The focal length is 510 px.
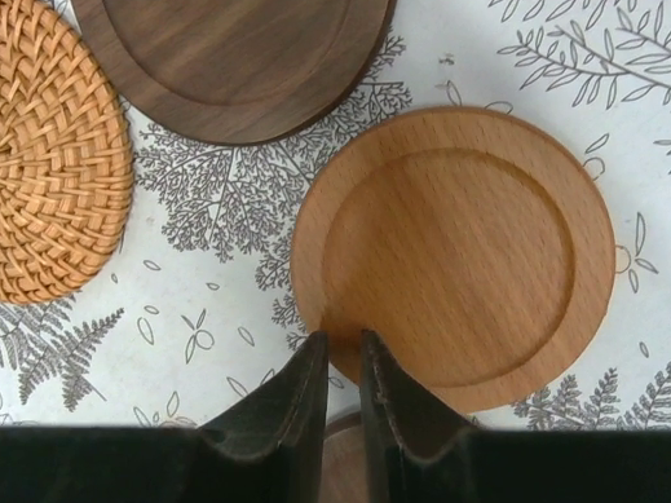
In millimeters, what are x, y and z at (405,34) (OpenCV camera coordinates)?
(18, -57, 136)

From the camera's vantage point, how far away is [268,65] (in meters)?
0.138

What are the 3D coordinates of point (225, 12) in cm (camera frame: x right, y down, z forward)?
(-2.9, -6.3, 13.7)

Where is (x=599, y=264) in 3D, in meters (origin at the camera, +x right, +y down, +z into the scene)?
(0.071, 0.004, 0.135)

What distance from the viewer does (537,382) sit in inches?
5.73

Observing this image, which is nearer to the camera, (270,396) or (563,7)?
(270,396)

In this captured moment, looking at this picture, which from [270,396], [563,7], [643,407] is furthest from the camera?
[643,407]

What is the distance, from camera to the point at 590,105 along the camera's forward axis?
132mm

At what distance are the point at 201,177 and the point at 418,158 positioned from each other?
65 millimetres

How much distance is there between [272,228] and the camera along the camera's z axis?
0.509 ft

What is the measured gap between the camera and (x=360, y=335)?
0.494 feet

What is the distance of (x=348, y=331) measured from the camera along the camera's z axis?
15.1 cm

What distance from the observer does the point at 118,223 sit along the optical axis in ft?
0.519

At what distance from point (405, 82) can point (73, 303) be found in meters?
0.131

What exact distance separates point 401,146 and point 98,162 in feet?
0.293

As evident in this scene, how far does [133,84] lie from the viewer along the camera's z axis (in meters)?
0.145

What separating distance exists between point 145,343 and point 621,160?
0.513 ft

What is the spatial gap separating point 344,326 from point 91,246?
0.084m

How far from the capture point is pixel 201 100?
14.3cm

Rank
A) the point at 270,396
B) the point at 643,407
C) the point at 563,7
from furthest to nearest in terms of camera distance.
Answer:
the point at 643,407 > the point at 563,7 > the point at 270,396

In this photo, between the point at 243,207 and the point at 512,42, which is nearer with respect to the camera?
the point at 512,42

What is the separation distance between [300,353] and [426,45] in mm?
86
